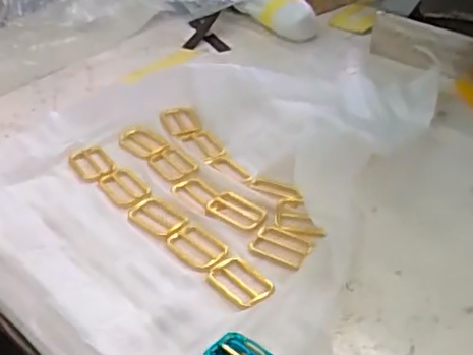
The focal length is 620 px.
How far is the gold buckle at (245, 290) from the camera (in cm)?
42.3
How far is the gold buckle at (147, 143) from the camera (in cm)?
55.8
